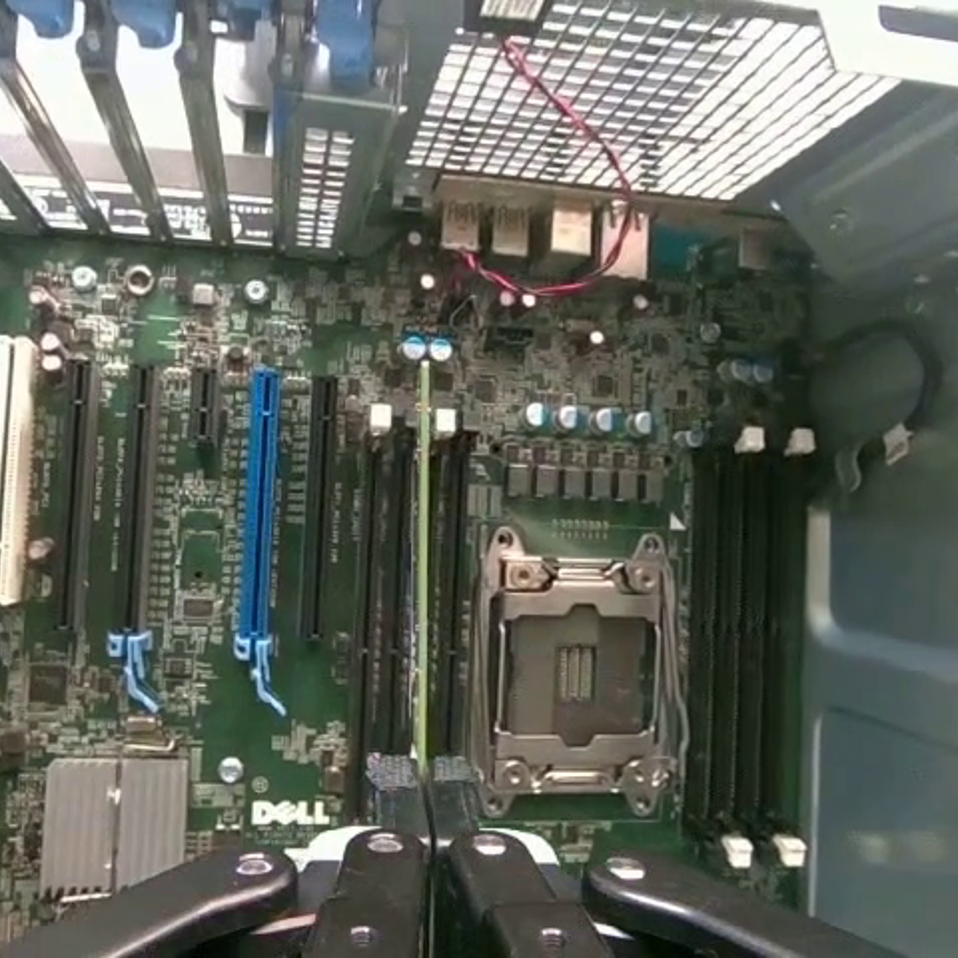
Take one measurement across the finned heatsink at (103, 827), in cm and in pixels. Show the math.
True span ≈ 4.4 cm
Endpoints: (44, 827), (184, 827)
Apparent span = 184 - 44 = 140 px
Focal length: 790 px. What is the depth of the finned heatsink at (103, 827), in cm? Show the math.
Distance = focal length · true span / apparent span = 790 · 4.4 / 140 = 24.8 cm
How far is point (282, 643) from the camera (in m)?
0.272
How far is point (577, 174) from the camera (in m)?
0.249
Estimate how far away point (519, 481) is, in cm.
28.1
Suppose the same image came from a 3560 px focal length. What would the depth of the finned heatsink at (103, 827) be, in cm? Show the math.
Distance = focal length · true span / apparent span = 3560 · 4.4 / 140 = 111.9 cm
